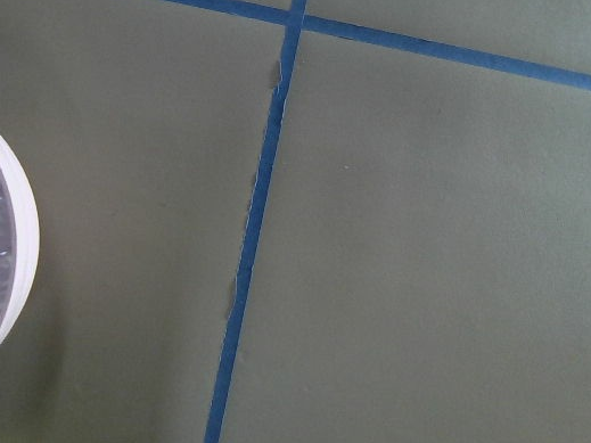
How far from the camera would you say the spot at pixel x=122, y=65 is? Answer in meters.
Answer:
0.347
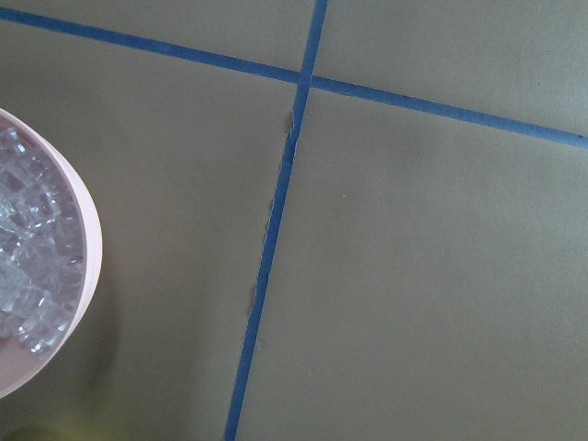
How far from the camera would you say the spot at pixel x=480, y=298 is? Answer in meters.
Answer:
0.372
